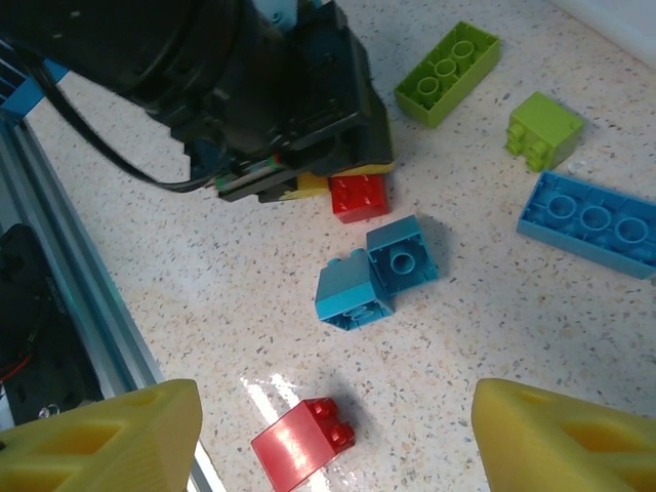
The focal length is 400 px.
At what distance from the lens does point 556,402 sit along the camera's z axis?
0.247 ft

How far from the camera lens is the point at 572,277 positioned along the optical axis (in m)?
0.212

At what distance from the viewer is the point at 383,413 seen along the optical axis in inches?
8.82

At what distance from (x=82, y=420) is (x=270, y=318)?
0.641 feet

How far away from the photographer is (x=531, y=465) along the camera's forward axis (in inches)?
2.66

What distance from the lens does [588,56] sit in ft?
0.801

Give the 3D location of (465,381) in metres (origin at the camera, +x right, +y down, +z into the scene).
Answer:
(0.073, 0.071, 0.214)

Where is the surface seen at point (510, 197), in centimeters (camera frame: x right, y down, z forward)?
(10.7, -3.1, 23.5)

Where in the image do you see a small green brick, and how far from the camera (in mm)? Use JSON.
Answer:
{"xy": [543, 127], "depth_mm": 209}

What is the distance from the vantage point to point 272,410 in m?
0.246

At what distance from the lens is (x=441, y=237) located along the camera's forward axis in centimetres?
24.2

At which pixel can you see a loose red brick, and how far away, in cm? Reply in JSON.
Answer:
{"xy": [302, 442], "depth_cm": 20.3}

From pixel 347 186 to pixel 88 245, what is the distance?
24.3 centimetres

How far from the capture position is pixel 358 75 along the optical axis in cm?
15.9

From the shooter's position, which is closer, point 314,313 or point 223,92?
point 223,92

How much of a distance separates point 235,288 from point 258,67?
169mm

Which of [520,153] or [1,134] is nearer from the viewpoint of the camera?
[520,153]

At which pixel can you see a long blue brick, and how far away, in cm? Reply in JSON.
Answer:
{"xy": [589, 219], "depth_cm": 20.3}

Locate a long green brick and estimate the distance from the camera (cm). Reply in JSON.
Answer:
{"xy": [448, 72], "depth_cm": 25.9}

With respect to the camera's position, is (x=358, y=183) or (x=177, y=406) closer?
(x=177, y=406)

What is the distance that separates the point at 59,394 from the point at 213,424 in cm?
13.2
